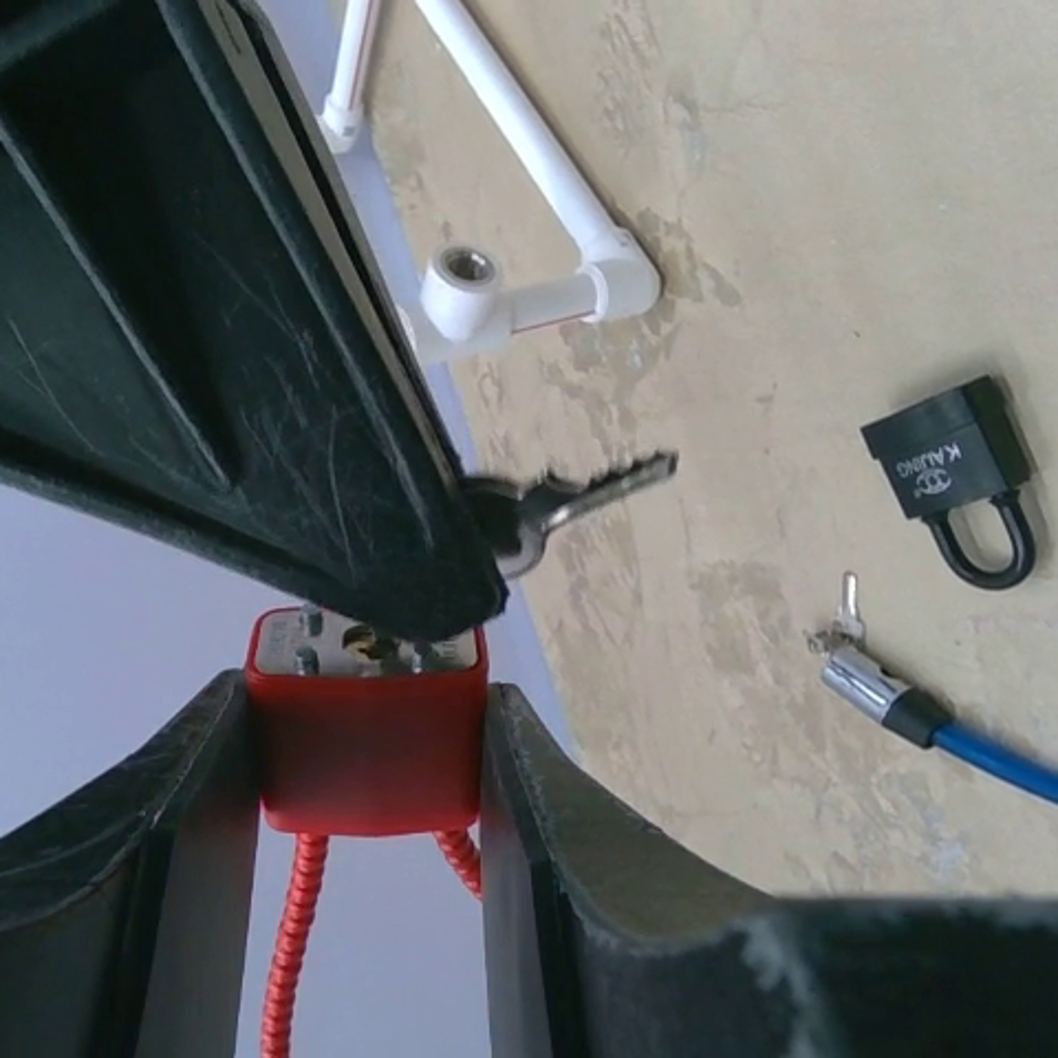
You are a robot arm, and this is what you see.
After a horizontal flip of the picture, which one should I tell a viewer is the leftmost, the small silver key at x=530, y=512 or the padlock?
the padlock
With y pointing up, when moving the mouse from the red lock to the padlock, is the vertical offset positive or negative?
positive
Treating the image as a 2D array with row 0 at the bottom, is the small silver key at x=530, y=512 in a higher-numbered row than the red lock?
yes
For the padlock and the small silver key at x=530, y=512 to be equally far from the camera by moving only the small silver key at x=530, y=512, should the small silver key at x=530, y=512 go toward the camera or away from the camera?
away from the camera
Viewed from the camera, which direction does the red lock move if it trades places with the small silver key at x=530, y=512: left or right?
right
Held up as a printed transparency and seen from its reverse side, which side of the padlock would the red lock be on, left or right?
right
